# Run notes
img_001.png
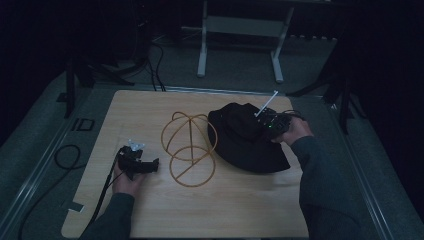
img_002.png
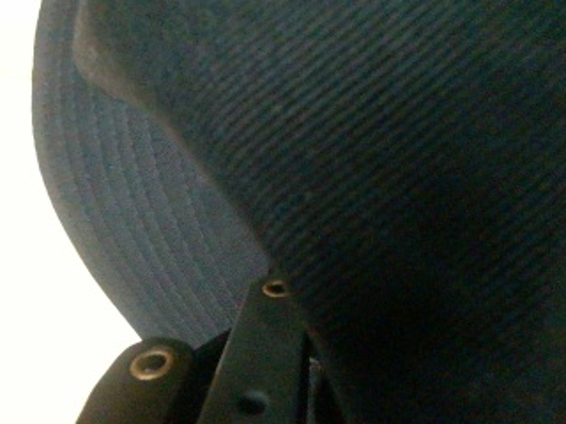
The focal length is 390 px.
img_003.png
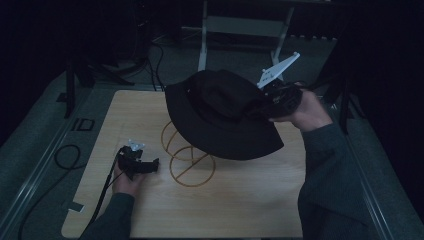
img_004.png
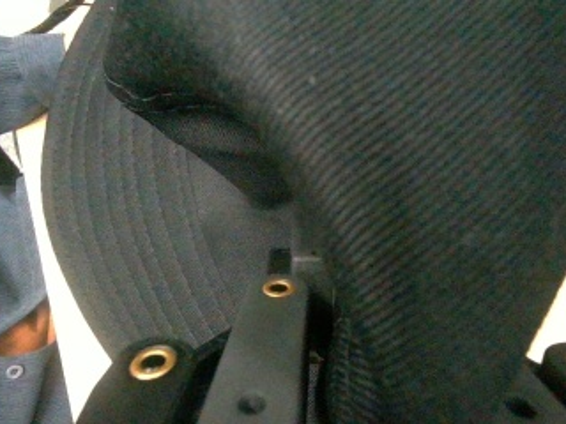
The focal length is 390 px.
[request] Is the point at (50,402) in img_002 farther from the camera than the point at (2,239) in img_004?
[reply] no
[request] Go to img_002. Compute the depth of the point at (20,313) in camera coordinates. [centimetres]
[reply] 23.7 cm
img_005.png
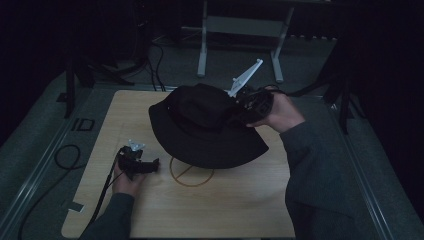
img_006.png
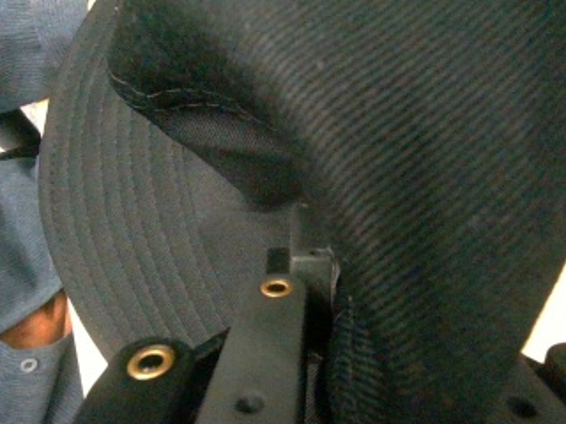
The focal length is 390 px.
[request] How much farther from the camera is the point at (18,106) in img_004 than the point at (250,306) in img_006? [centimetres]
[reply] 33.9 cm
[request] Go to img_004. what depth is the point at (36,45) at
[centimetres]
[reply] 39.0 cm
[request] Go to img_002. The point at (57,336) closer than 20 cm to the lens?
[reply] no
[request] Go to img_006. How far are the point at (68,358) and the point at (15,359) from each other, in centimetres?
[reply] 4.3 cm
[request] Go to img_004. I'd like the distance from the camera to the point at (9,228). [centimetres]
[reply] 44.2 cm
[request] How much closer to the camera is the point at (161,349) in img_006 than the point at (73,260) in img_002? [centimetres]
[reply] 17.0 cm
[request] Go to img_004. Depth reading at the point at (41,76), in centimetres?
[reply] 39.6 cm
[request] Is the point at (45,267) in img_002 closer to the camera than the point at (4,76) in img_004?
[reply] yes
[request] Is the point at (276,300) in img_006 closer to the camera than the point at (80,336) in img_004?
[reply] yes
